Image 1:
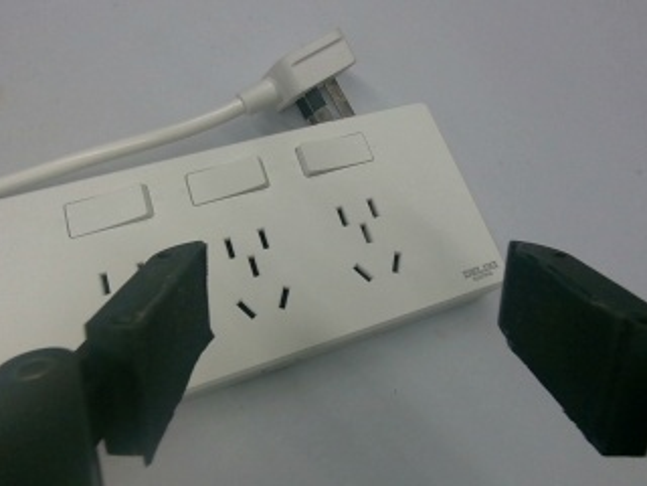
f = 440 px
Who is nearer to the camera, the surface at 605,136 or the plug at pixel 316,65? The plug at pixel 316,65
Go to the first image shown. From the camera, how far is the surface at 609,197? About 21.7 centimeters
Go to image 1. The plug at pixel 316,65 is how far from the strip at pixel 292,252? About 7.9 centimeters
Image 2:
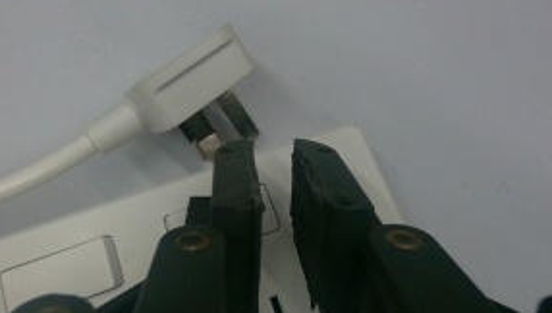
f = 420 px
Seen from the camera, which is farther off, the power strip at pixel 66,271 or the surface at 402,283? The power strip at pixel 66,271
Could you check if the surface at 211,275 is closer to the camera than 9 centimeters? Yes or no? Yes
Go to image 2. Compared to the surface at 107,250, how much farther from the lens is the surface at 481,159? About 5.1 centimeters
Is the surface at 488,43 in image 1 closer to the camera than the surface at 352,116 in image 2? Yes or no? No
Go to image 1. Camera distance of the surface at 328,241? About 16.4 centimeters
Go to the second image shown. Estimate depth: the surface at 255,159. About 9.9 centimeters
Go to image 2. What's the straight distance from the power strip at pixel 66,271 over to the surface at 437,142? About 12.8 centimeters
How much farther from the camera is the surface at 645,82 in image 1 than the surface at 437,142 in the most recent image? 9.1 centimeters
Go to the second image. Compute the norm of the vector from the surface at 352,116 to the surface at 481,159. About 4.8 centimeters
